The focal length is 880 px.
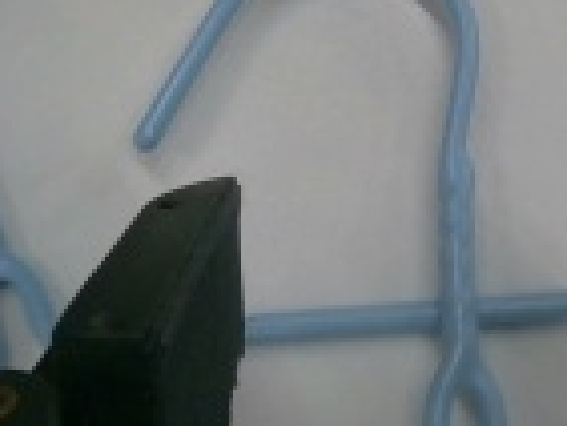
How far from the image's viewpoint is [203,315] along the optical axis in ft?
0.27

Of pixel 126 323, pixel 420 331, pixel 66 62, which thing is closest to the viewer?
pixel 126 323

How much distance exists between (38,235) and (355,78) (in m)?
0.06

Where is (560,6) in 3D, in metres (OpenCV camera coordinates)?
(0.051, -0.038, 0.156)

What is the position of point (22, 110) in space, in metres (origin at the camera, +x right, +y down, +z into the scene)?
(-0.048, -0.019, 0.169)

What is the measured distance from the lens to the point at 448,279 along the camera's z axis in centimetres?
14.4

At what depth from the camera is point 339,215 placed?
15.2cm

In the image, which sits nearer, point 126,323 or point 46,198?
point 126,323

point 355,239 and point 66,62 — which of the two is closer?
point 355,239

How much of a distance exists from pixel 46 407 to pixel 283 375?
0.261 ft

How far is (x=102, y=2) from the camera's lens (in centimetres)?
17.3

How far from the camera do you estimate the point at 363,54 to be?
0.525ft

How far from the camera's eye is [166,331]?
0.07m

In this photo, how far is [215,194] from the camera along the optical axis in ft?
0.32

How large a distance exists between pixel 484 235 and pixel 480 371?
0.02m

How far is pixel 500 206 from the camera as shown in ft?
0.48

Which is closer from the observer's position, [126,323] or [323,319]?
[126,323]

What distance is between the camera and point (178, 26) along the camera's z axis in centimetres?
16.9

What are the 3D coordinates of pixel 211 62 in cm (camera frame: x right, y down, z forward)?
(-1.3, -2.8, 16.5)

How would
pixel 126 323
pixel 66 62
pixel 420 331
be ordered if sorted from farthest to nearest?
pixel 66 62 → pixel 420 331 → pixel 126 323

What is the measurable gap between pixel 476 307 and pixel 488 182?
0.073ft

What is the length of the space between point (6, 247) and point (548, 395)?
9.7cm

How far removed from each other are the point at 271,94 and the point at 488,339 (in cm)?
5.9
